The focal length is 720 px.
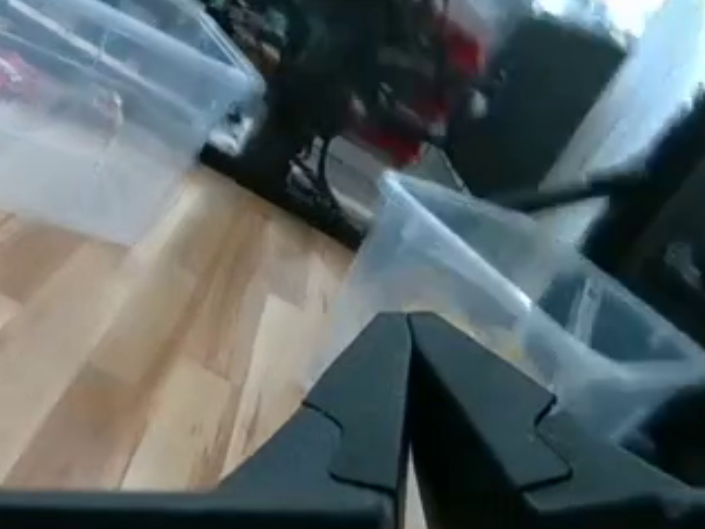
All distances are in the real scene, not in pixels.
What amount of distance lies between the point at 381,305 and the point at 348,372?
0.398 m

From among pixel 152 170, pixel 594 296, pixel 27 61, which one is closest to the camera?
pixel 27 61

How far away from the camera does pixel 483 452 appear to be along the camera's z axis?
0.069 metres

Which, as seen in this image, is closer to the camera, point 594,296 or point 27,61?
point 27,61

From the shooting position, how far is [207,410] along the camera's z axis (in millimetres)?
409

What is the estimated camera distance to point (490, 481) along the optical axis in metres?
0.068

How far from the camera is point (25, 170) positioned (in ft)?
1.454

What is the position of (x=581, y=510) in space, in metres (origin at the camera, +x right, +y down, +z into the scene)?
(0.017, 0.018, 0.053)

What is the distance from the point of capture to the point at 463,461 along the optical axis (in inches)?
3.00

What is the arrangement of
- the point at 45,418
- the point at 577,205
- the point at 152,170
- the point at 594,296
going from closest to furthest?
the point at 45,418, the point at 152,170, the point at 594,296, the point at 577,205

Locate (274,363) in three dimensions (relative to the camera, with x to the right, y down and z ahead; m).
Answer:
(-0.052, 0.066, 0.490)

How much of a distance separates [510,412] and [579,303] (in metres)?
0.558

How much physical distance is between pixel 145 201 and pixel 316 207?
30.8cm

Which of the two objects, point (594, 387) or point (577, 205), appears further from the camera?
point (577, 205)

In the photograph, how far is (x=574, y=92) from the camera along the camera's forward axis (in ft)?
14.549

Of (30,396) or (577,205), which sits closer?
(30,396)

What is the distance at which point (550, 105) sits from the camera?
4512 millimetres

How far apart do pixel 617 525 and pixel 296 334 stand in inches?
19.76

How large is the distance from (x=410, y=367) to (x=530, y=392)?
0.015m

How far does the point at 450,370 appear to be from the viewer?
8.5cm

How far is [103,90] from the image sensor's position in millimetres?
424

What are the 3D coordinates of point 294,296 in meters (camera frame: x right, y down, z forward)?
(-0.048, 0.026, 0.599)

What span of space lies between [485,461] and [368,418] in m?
0.012
